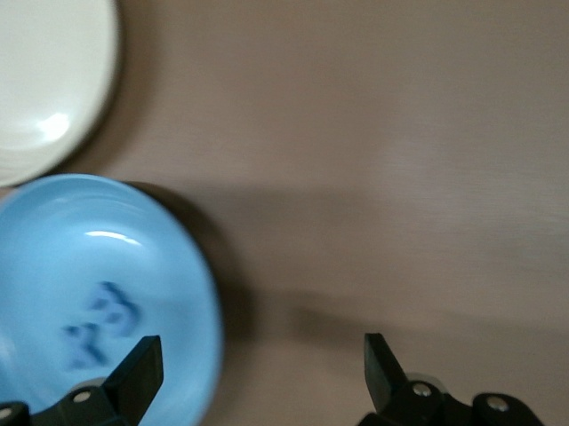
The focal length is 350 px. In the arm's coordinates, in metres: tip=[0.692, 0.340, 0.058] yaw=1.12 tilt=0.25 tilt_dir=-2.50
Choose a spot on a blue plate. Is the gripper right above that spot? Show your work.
Blue plate: at (178, 266)
Going straight down, the gripper lands at: (288, 306)
Error right in the picture ≈ -0.073 m
Error up in the picture ≈ 0.026 m
Picture right, in the arm's axes = (cos(yaw), sin(yaw)) = (cos(1.12), sin(1.12)) = (0.436, 0.900)
Picture up, in the arm's axes = (-sin(yaw), cos(yaw)) = (-0.900, 0.436)
Move = error right × picture right + error up × picture up = -0.073 × (0.436, 0.900) + 0.026 × (-0.900, 0.436) = (-0.055, -0.054) m
New position = tip + move = (0.692, 0.340) + (-0.055, -0.054) = (0.637, 0.286) m
Length of the move = √((-0.055)² + (-0.054)²) = 0.077 m
Lined up (within 0.02 m)? 0.077 ≥ 0.02, so no
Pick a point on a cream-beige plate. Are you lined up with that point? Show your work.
Cream-beige plate: at (36, 132)
Going straight down, the gripper lands at: (288, 306)
Error right in the picture ≈ -0.194 m
Error up in the picture ≈ 0.124 m
Picture right, in the arm's axes = (cos(yaw), sin(yaw)) = (cos(1.12), sin(1.12)) = (0.436, 0.900)
Picture up, in the arm's axes = (-sin(yaw), cos(yaw)) = (-0.900, 0.436)
Move = error right × picture right + error up × picture up = -0.194 × (0.436, 0.900) + 0.124 × (-0.900, 0.436) = (-0.196, -0.121) m
New position = tip + move = (0.692, 0.340) + (-0.196, -0.121) = (0.496, 0.219) m
Length of the move = √((-0.196)² + (-0.121)²) = 0.230 m
Lined up (within 0.02 m)? 0.230 ≥ 0.02, so no
